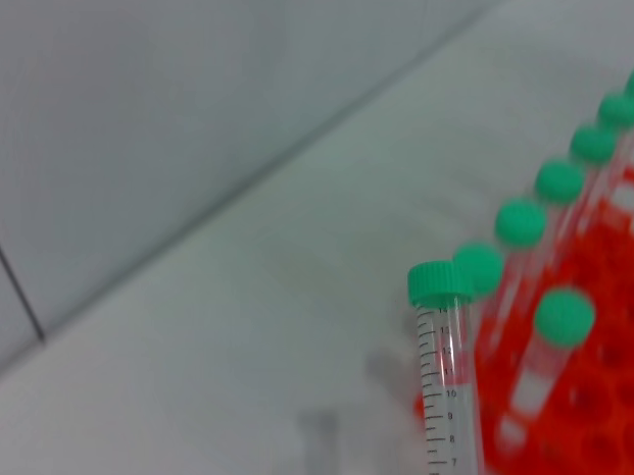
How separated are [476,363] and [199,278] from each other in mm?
187

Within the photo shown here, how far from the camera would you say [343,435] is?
0.333 metres

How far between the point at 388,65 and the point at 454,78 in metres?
0.071

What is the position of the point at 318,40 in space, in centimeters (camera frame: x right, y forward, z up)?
(0.1, 43.9, 13.9)

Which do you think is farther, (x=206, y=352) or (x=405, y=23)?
(x=405, y=23)

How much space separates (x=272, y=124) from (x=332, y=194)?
67 mm

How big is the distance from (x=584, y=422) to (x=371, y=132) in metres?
0.295

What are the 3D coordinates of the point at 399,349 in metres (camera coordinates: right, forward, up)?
(0.049, 0.371, -0.067)

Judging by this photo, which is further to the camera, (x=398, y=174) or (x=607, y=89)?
(x=607, y=89)

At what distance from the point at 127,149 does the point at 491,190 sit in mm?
264

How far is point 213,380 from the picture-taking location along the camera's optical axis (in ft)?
1.159

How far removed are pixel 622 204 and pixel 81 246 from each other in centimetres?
34.0

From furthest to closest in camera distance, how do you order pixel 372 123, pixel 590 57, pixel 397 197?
pixel 590 57 > pixel 372 123 > pixel 397 197

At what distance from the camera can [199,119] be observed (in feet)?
1.275

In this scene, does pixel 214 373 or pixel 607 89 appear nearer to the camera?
pixel 214 373

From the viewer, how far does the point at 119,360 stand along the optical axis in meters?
0.361

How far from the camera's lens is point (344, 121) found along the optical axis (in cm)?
52.1

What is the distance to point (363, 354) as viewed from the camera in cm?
36.8

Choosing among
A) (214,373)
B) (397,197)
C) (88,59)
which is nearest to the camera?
(88,59)

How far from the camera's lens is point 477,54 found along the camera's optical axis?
0.594 metres

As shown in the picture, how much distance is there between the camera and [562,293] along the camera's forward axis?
24.9cm

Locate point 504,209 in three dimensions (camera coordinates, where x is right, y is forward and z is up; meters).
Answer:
(0.084, 0.282, 0.013)

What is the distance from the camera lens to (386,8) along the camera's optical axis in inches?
19.10
